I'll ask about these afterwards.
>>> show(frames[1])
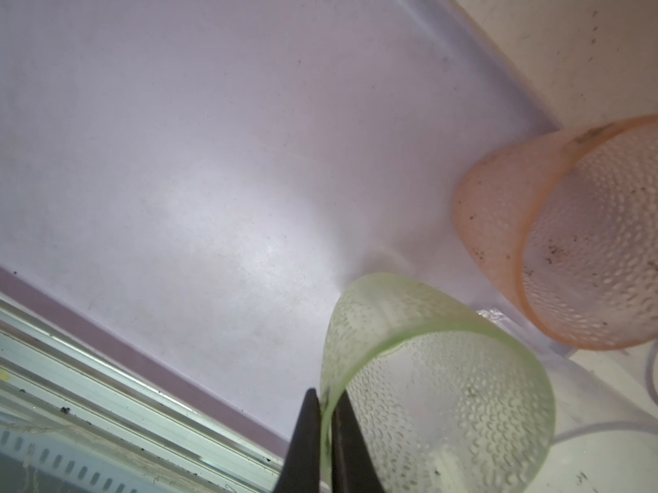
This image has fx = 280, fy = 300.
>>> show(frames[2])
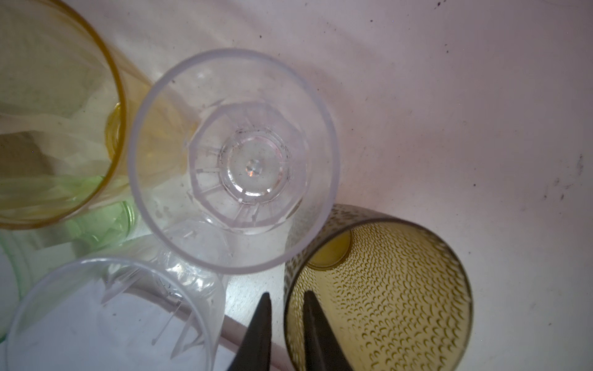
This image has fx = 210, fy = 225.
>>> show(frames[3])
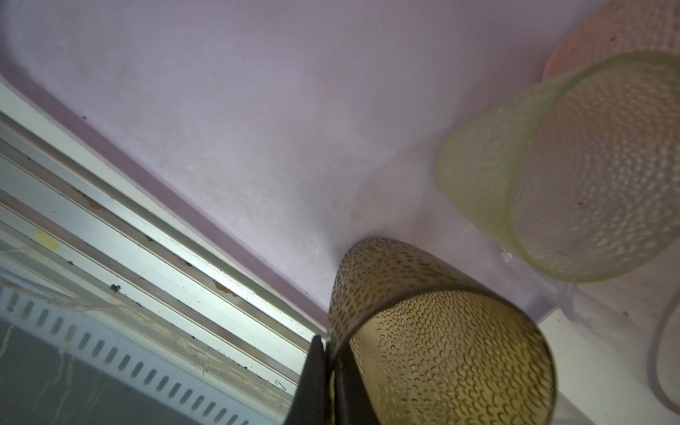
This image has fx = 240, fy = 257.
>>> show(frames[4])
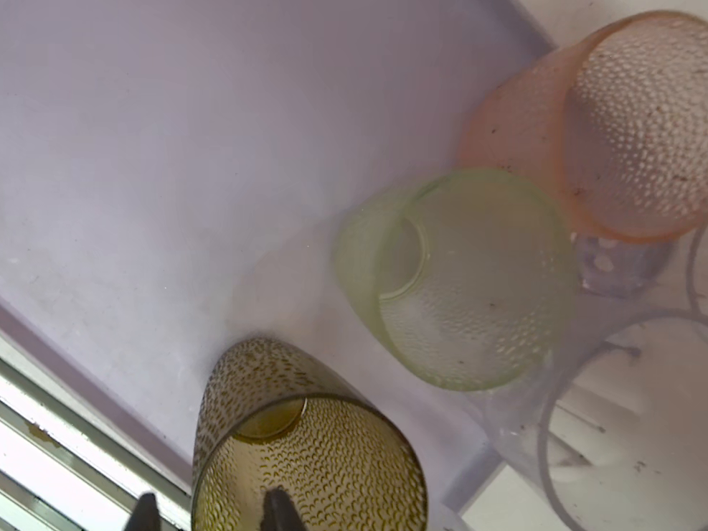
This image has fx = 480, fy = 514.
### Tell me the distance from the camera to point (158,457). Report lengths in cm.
~22.9 centimetres.

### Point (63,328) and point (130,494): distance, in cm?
~9.1 centimetres.

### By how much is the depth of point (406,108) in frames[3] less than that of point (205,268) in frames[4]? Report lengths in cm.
8.1 centimetres.

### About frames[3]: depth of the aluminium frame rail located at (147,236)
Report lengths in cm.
~16.6 centimetres.

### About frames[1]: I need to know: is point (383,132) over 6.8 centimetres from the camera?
Yes.

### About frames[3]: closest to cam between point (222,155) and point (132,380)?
Point (222,155).

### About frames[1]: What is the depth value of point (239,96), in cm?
~14.9 centimetres.

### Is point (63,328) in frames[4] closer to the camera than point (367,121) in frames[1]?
No.

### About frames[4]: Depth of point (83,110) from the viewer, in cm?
~19.8 centimetres.

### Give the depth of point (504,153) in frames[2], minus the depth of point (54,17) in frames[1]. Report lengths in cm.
4.6 centimetres.

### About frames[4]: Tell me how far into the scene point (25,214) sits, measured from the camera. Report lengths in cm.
~19.4 centimetres.

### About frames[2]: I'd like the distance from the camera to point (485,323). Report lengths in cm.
~19.5 centimetres.

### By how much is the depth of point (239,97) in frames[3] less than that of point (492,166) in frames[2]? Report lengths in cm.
4.2 centimetres.

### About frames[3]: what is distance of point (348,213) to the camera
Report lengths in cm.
~16.4 centimetres.

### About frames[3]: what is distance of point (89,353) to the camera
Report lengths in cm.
~18.5 centimetres.

